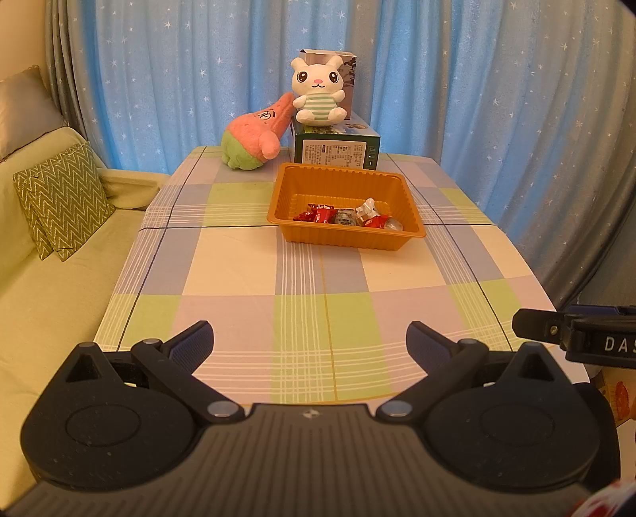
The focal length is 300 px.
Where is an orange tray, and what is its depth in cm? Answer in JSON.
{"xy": [301, 183], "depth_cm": 63.6}
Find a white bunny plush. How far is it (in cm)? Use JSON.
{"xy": [317, 83], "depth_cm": 60.1}
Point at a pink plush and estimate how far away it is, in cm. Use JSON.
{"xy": [250, 140], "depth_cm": 68.1}
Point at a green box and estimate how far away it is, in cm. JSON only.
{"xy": [345, 144], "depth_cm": 66.0}
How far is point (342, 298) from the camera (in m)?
0.446
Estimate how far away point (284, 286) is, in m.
0.457
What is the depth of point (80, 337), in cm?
66.1
